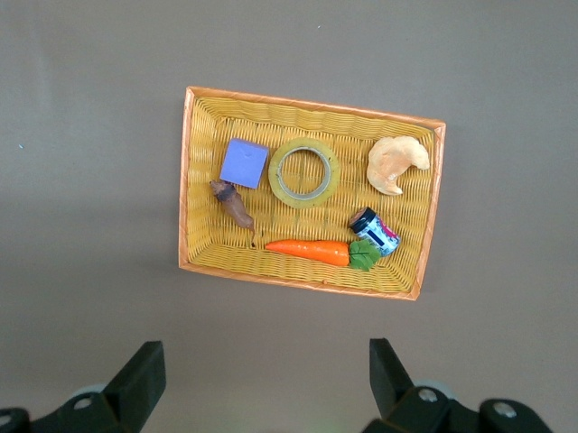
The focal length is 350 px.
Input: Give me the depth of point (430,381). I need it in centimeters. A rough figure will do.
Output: Around 65 cm.
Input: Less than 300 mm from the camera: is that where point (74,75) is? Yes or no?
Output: No.
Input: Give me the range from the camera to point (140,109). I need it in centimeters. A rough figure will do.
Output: Around 58 cm.
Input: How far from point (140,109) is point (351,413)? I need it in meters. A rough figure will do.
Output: Around 0.67 m.
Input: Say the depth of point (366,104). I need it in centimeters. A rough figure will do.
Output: Around 58 cm.
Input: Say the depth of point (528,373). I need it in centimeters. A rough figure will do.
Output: Around 64 cm.
